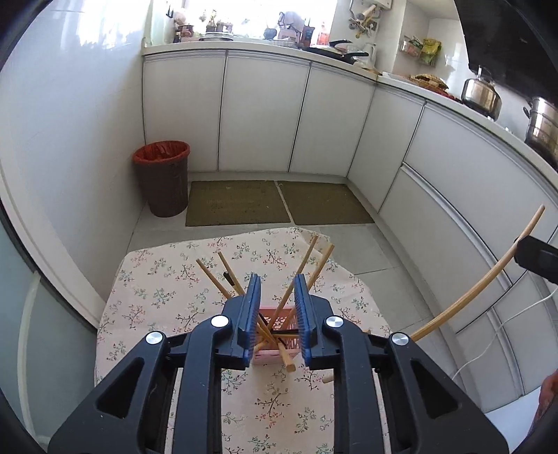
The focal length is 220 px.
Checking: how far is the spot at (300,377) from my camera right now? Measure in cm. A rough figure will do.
It's roughly 31 cm from the lens.
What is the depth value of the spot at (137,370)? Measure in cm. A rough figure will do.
5 cm, roughly.
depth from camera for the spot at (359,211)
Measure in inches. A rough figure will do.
Close to 48 in.
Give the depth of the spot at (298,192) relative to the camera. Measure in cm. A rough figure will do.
That's 124 cm.
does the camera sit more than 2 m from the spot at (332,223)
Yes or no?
no
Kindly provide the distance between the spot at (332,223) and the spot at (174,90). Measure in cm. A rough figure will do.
Best guess: 103 cm.
